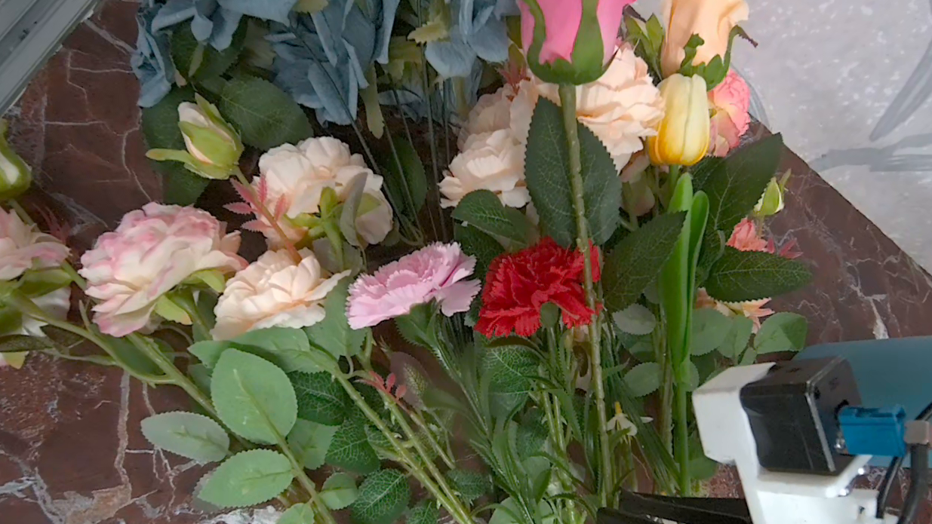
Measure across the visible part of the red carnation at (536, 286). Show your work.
True size ≈ 5.0 cm
Edge pixels: (482, 296), (582, 279)
Apparent size = √((582 - 482)² + (296 - 279)²) = 101 px
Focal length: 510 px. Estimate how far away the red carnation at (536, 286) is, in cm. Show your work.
Distance = focal length × true size / apparent size = 510 × 5.0 / 101 = 25.2 cm
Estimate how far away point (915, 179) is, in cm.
50.3
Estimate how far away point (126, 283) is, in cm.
23.1
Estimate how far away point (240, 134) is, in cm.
27.1
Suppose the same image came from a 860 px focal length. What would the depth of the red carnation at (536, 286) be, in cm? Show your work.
Distance = focal length × true size / apparent size = 860 × 5.0 / 101 = 42.6 cm
